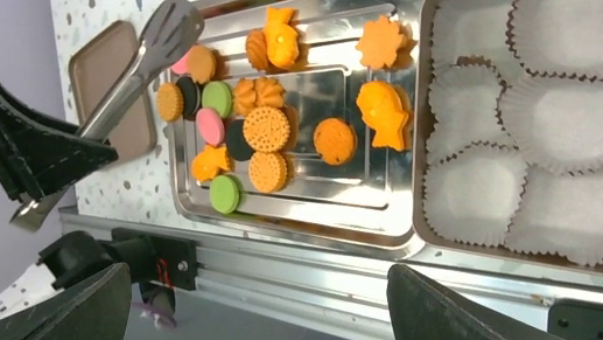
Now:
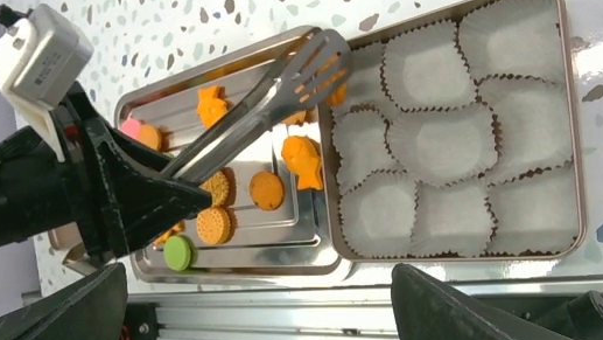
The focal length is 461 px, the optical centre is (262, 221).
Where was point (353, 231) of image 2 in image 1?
[435, 207]
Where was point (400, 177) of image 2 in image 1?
[507, 153]
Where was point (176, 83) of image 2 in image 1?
[236, 0]
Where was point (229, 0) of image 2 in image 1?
out of view
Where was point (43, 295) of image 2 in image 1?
[80, 213]
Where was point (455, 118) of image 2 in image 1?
[595, 88]
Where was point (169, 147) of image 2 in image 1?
[226, 75]
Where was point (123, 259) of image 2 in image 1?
[164, 191]
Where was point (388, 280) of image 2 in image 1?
[466, 264]
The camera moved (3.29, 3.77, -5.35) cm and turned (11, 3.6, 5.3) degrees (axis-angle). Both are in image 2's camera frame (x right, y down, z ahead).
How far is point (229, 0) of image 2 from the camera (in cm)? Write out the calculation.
In image 1: out of view, so can't triangulate
Estimated depth ≈ 51.4 cm
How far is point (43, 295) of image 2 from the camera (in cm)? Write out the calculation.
In image 1: (80, 213)
Lens distortion: small
With the camera's turn undone = (80, 213) rotated by (-11, -3.6, -5.3) degrees = (46, 322)
Parallax in y = 322 - 295 = 27 px
Pixels from centre = 322 - 221 = 101 px
Depth = (focal length × move down - pixels from centre × move ahead) / parallax = (461 × 3.77 - 101 × (-5.35)) / 27 = (1737.97 - (-540.35)) / 27 = 2278.32 / 27 = 84.4 cm
